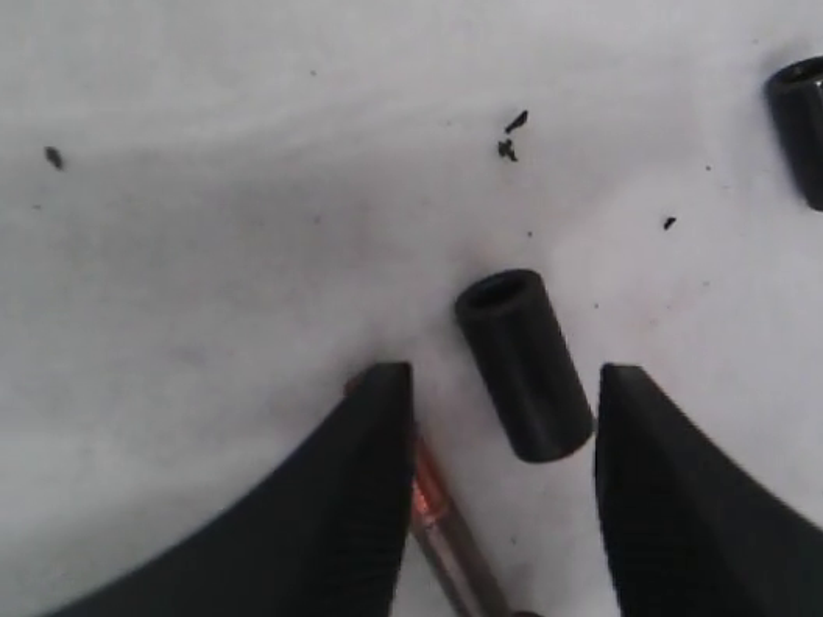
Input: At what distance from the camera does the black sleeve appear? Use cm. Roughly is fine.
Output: 14 cm.
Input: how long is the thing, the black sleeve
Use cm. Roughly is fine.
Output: 4 cm.
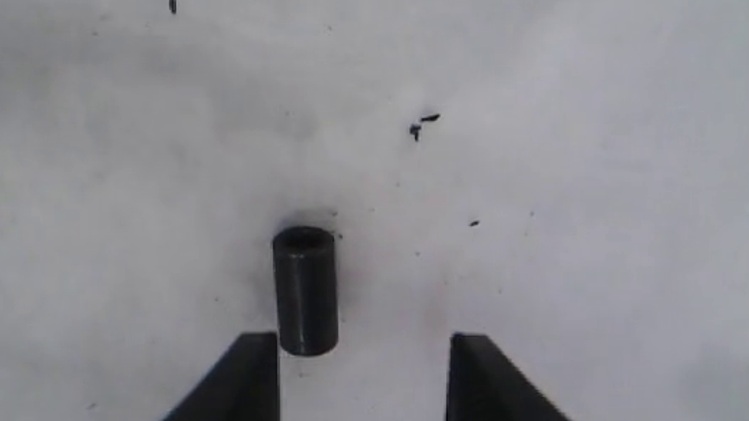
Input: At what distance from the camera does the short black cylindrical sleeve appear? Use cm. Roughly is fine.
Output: 19 cm.
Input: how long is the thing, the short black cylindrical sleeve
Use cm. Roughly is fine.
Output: 4 cm.
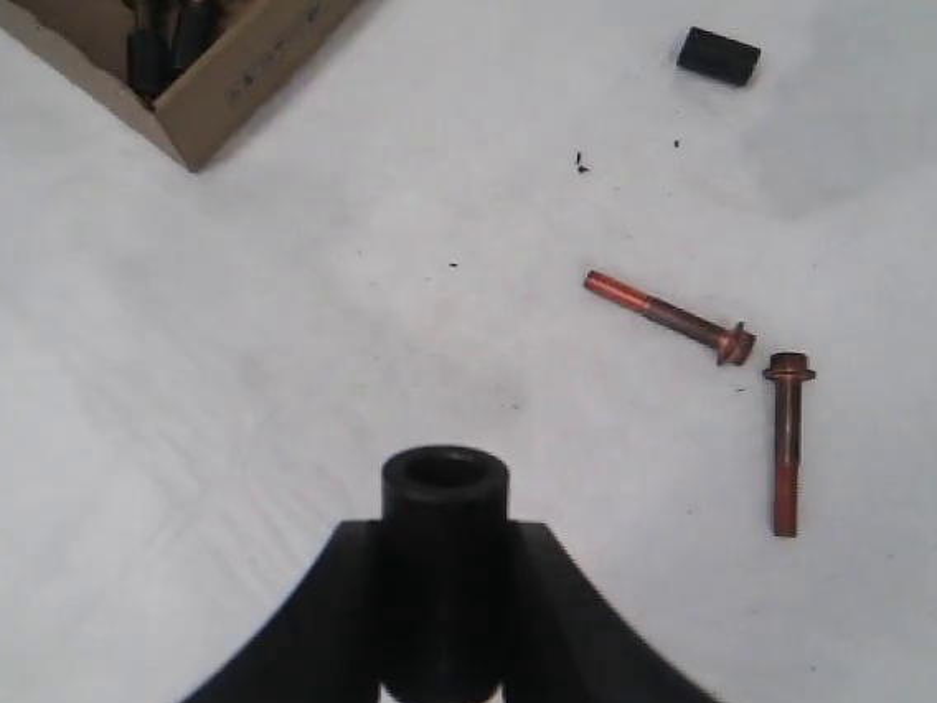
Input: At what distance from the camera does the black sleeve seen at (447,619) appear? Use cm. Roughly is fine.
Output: 11 cm.
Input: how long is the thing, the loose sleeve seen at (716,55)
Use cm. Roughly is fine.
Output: 3 cm.
